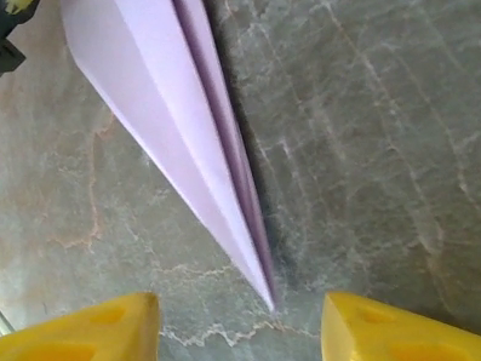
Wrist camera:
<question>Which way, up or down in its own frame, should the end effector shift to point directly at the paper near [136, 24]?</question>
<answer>up</answer>
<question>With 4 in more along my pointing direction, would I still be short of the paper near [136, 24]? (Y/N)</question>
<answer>N</answer>
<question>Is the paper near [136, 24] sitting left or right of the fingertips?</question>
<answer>left</answer>
